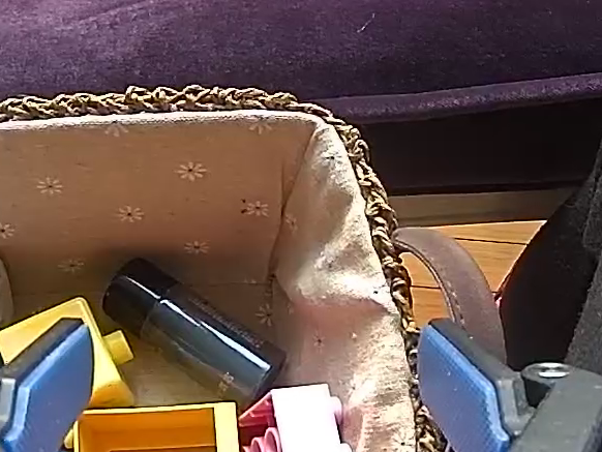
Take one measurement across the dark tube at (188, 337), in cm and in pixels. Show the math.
True size ≈ 2.3 cm
Opposite edges: (174, 360), (209, 307)
Size in the image = √((209 − 174)² + (360 − 307)²) = 64 px
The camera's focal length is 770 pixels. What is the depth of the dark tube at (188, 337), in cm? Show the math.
Depth = focal length × true size / size in the image = 770 × 2.3 / 64 = 27.7 cm
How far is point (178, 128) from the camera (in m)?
0.238
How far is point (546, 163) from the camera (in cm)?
27.8
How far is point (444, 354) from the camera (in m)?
0.113
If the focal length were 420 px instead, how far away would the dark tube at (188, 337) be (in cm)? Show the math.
Depth = focal length × true size / size in the image = 420 × 2.3 / 64 = 15.1 cm
